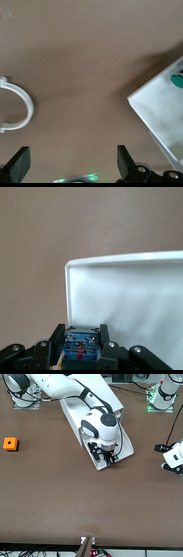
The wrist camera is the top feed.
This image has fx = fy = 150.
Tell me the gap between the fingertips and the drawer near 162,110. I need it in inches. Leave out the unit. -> 15.9
